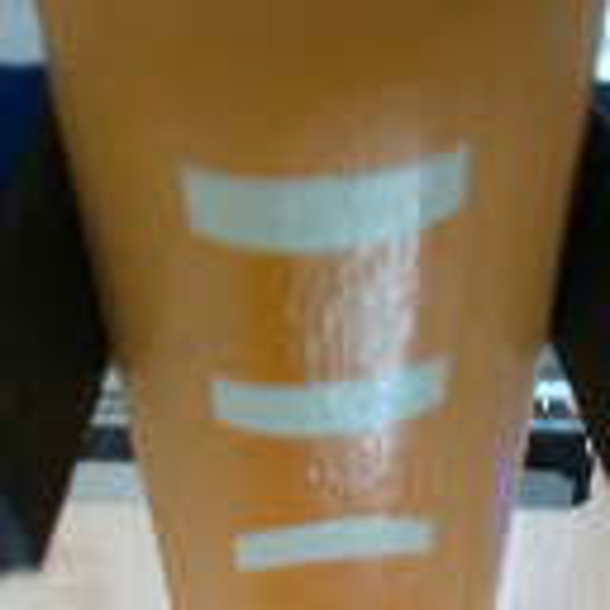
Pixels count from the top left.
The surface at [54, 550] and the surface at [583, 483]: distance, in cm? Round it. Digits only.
27

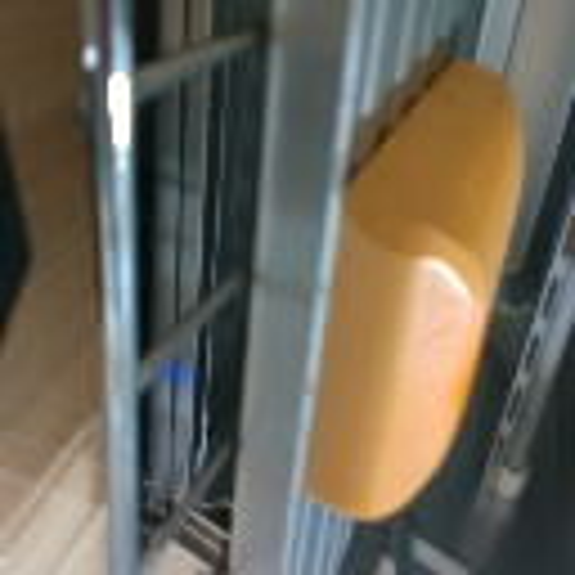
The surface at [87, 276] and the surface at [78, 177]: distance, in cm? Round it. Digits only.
3

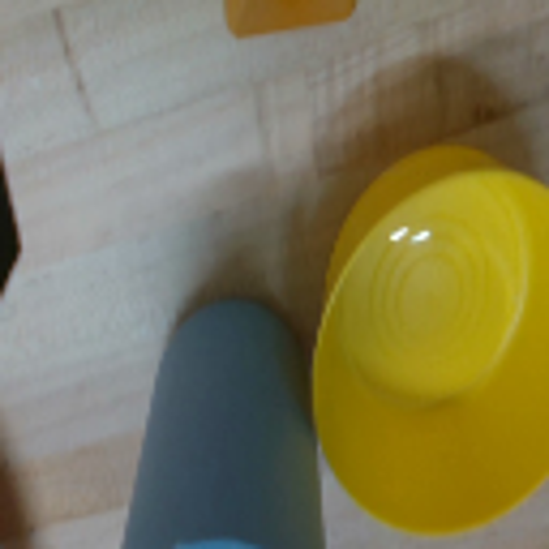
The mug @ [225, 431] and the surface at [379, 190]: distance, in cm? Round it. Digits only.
9

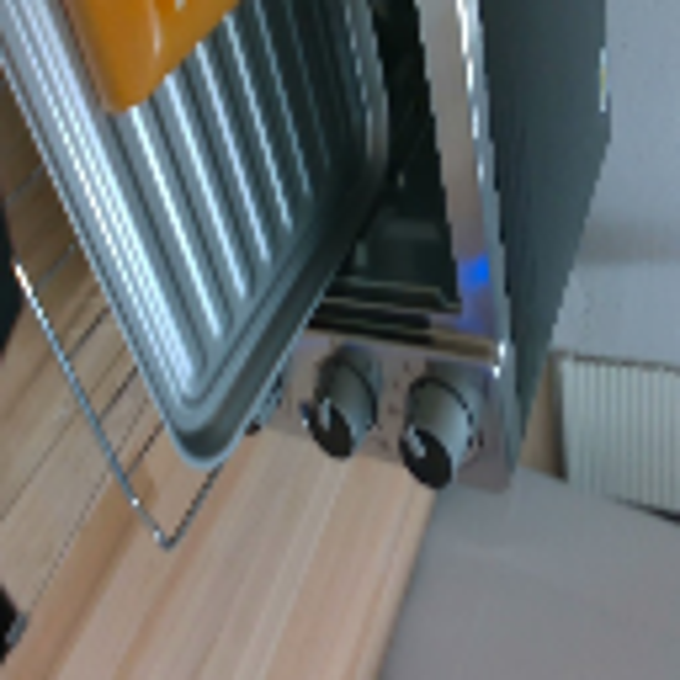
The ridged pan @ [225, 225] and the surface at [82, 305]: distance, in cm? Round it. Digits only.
10

